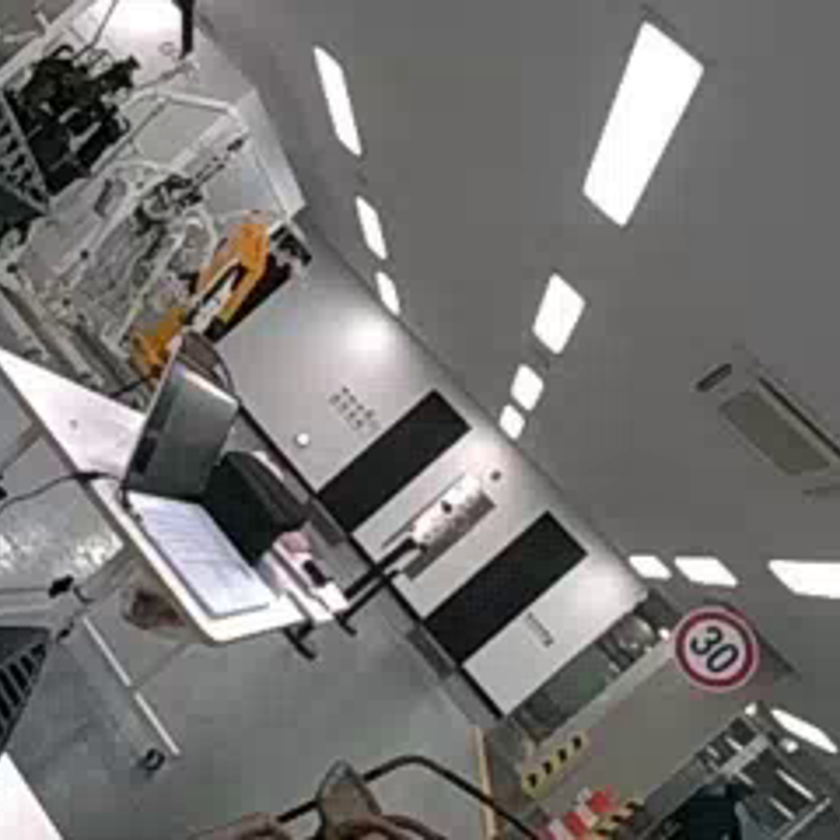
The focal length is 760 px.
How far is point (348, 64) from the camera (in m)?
5.098
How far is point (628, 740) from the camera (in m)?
7.171
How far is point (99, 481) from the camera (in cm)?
110.8
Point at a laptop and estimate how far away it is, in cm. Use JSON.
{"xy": [194, 411], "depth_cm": 131.8}
